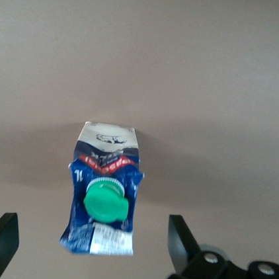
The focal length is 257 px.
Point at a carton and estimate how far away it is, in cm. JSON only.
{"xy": [103, 194], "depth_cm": 21.1}
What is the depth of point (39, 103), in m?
0.389
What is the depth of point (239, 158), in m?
0.401
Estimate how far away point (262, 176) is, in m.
0.406
